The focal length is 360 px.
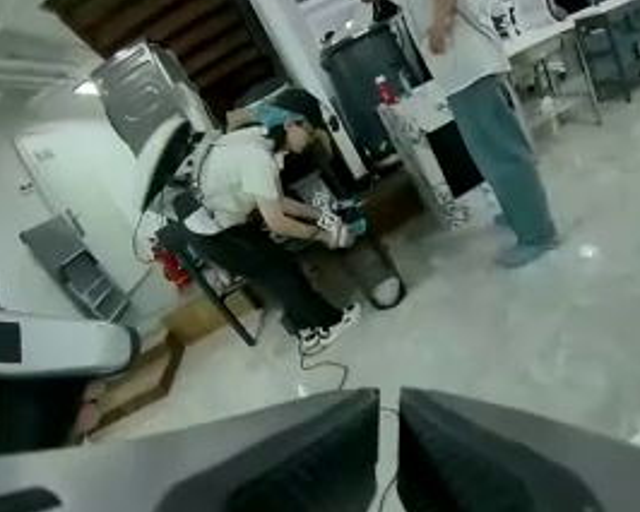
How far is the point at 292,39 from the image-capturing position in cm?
220.0

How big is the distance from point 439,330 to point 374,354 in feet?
0.996

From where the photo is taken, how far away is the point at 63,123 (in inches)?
150.81

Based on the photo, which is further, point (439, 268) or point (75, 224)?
point (75, 224)

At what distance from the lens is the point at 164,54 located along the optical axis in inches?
94.45

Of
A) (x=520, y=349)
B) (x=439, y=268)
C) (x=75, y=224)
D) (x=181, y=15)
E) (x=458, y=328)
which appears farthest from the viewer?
(x=75, y=224)

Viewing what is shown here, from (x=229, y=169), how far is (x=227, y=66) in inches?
104.98

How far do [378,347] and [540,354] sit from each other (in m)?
0.702

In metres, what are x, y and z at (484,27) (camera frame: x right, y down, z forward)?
(0.558, -0.804, 1.037)

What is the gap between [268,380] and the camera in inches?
72.65

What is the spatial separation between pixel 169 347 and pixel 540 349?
2387mm

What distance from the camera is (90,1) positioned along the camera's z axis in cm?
229.3

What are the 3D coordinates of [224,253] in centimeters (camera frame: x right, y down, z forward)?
(-44.1, -0.8, 170.0)

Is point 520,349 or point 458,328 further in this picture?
point 458,328

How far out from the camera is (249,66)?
11.825 ft

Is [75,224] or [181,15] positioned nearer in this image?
[181,15]

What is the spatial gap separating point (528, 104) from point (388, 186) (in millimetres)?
1303

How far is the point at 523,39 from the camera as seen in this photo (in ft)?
6.399

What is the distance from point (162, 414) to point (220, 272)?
934mm

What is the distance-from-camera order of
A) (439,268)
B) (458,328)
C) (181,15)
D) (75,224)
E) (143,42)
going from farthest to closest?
(75,224) → (181,15) → (143,42) → (439,268) → (458,328)

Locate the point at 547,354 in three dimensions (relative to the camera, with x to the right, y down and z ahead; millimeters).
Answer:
(728, 342, 1034)

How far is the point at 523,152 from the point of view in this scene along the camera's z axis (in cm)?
124.7

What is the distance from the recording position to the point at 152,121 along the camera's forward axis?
237.5 centimetres
